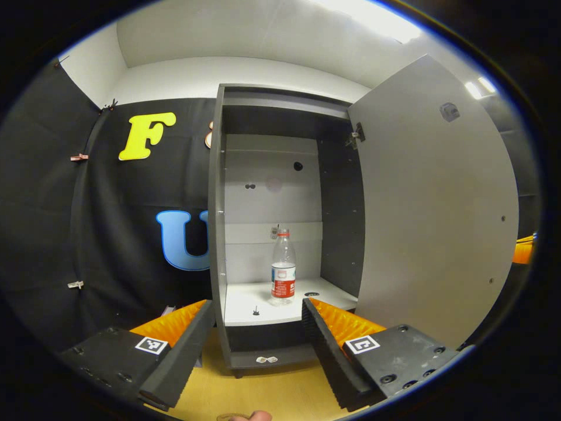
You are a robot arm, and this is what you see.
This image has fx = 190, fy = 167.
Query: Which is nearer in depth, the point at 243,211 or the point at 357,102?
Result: the point at 357,102
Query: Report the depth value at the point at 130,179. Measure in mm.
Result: 643 mm
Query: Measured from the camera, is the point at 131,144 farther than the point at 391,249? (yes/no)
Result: yes
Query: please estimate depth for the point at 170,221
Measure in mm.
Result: 695 mm
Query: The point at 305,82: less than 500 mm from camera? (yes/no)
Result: no
